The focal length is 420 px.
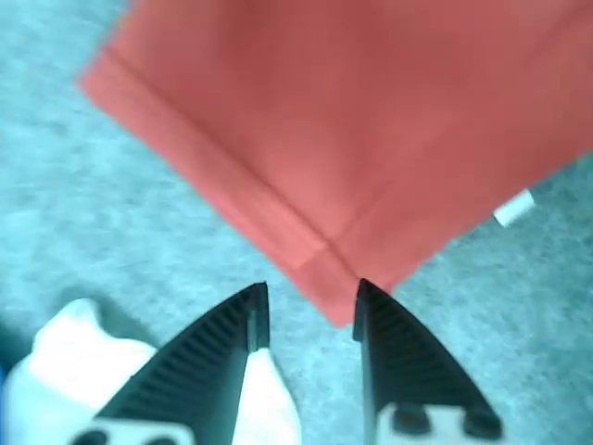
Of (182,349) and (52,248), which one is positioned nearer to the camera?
(182,349)

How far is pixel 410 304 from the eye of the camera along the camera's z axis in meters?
0.18

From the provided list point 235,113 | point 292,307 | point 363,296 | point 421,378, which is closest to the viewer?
point 421,378

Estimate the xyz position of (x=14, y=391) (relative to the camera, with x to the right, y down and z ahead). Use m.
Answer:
(-0.128, 0.077, 0.190)

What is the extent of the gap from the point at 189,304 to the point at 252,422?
2.39 inches

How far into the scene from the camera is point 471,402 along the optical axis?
80 mm

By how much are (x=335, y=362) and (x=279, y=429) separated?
3.9 cm

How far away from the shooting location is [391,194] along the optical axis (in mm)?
163

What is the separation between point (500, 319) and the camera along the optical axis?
0.578 feet

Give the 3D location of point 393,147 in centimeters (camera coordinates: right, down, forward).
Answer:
(3.7, -2.8, 15.8)

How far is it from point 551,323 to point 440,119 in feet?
0.32

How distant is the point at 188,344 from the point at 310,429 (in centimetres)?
12.8

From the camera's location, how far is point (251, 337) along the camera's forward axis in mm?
118

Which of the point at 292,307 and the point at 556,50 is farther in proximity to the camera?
the point at 292,307

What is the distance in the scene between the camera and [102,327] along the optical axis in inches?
7.64

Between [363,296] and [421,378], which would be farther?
[363,296]

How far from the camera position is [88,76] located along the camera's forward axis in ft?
0.52

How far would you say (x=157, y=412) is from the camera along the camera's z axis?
0.08 m

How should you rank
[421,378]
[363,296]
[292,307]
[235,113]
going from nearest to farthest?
1. [421,378]
2. [363,296]
3. [235,113]
4. [292,307]

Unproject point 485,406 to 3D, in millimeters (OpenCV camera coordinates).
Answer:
(36, 35, 79)

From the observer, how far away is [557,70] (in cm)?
14.4

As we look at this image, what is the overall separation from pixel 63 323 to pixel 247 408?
0.09m

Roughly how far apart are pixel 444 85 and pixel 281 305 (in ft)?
0.36
